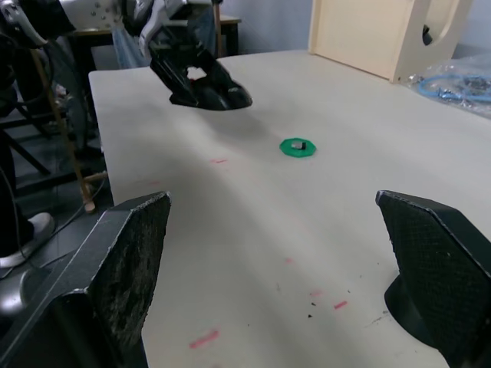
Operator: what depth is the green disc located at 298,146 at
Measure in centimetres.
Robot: 38.4 centimetres
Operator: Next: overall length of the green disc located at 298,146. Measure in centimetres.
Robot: 4.7 centimetres
